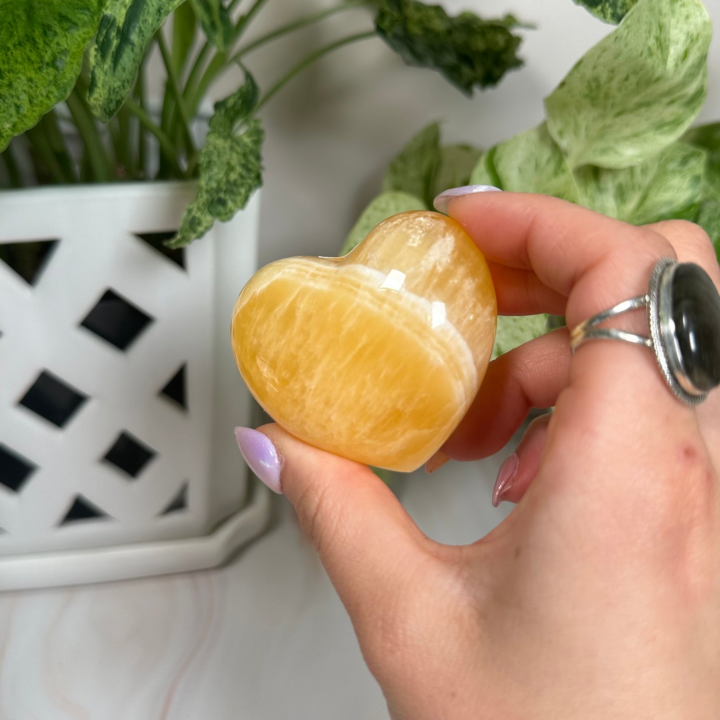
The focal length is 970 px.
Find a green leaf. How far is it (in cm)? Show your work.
Position in the image: (225, 164)
Endpoints: (184, 246), (254, 80)
Apparent size = √((254 − 184)² + (246 − 80)²) = 180 px
Real size ≈ 5.1 cm
Distance from the camera = focal length × real size ÷ apparent size = 970 × 5.1 ÷ 180 = 27.5 cm
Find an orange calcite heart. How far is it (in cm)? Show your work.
Position in the image: (372, 341)
Endpoints: (255, 397), (491, 283)
Apparent size = √((491 − 255)² + (397 − 283)²) = 262 px
Real size ≈ 6.2 cm
Distance from the camera = focal length × real size ÷ apparent size = 970 × 6.2 ÷ 262 = 23.0 cm
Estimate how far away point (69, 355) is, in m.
0.314
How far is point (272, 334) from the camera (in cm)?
22.8
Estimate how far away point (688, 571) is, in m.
0.214
